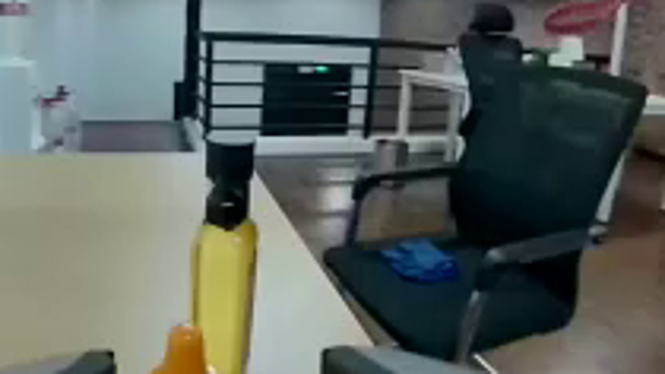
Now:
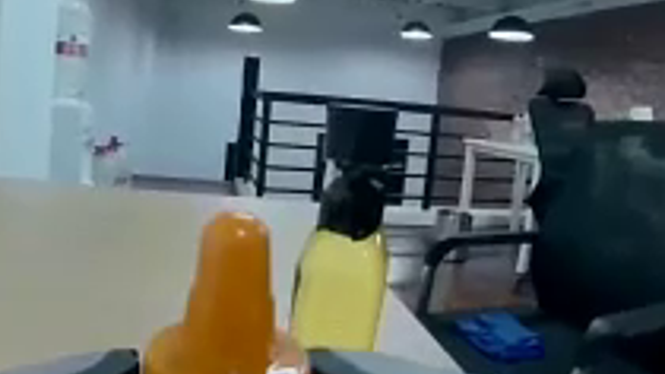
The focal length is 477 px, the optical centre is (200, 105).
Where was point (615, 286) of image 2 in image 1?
[533, 214]
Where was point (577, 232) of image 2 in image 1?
[497, 165]
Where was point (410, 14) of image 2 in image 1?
out of view
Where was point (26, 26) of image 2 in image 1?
out of view
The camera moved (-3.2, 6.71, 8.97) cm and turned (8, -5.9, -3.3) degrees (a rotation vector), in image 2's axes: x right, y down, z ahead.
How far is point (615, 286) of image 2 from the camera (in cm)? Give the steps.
Match in image 1: (533, 214)
Lens distortion: too large to triangulate
Depth ≈ 85.7 cm
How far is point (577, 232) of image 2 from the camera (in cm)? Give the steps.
Match in image 1: (497, 165)
Lens distortion: too large to triangulate
Depth ≈ 100.8 cm
